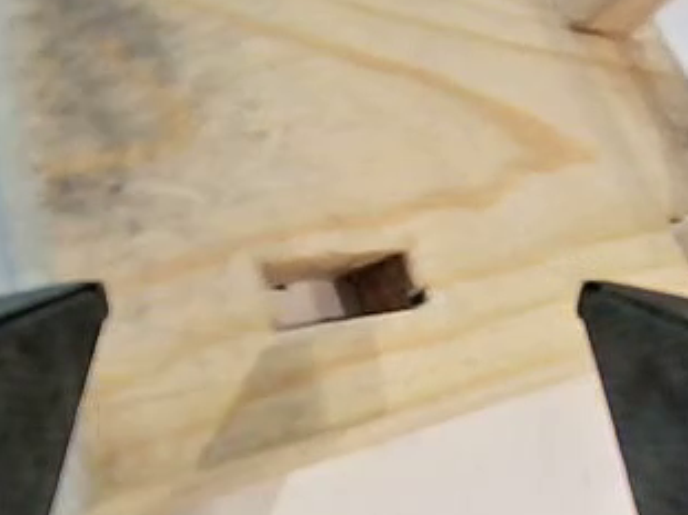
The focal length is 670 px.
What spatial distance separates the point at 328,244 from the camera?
0.141m

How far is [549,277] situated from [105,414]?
116 millimetres

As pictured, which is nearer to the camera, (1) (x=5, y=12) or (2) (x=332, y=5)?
(1) (x=5, y=12)

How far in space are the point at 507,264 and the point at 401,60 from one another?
61mm

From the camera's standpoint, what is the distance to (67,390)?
0.086 metres

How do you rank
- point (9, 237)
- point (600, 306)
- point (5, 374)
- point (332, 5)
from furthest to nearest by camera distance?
point (332, 5)
point (9, 237)
point (600, 306)
point (5, 374)

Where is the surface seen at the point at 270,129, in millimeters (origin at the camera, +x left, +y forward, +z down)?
(16, 146, -28)

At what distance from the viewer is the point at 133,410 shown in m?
0.107

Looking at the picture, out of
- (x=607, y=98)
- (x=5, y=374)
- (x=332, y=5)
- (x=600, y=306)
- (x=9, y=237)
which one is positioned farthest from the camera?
(x=607, y=98)

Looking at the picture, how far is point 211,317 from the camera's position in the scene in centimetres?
12.0

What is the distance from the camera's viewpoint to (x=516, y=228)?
175 mm

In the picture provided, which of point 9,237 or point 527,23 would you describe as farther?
point 527,23

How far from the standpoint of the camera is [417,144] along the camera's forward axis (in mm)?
170

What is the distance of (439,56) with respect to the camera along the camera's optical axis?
0.627 feet

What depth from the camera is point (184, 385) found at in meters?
0.112

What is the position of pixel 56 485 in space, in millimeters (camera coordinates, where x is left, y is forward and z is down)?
(37, 85, 30)

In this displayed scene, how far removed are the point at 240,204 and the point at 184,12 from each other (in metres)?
0.048

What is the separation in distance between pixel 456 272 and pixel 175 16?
8.5cm

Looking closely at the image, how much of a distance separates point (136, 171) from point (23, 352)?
5.7cm

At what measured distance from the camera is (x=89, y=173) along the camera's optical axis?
0.120 meters

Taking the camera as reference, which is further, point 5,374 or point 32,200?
point 32,200

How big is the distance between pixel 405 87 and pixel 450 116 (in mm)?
15

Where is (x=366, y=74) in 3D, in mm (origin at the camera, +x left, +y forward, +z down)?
(-5, 171, -46)
